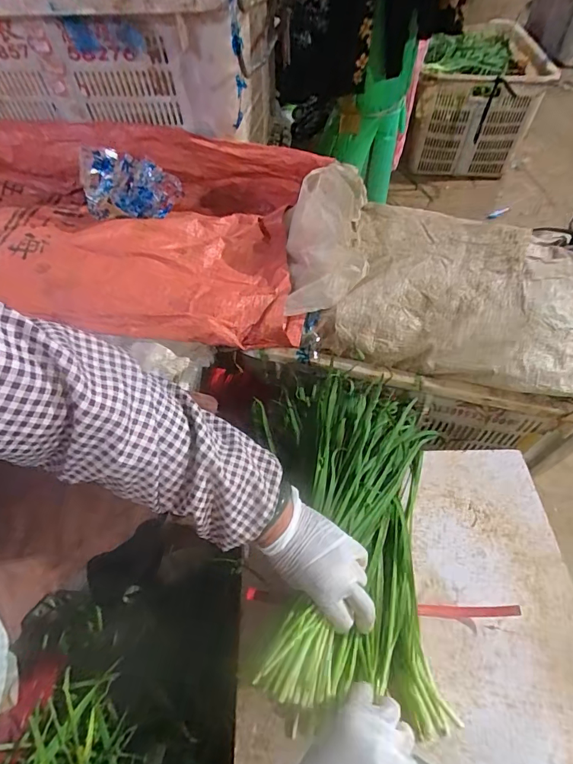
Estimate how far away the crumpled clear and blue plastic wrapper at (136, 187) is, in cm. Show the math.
Endpoints: (80, 182), (181, 182)
True size ~ 16.9 cm
Size in pixels = 181 - 80 = 101 px
Focal length ~ 430 px
Distance from the camera = focal length * true size / size in pixels = 430 * 16.9 / 101 = 72.0 cm
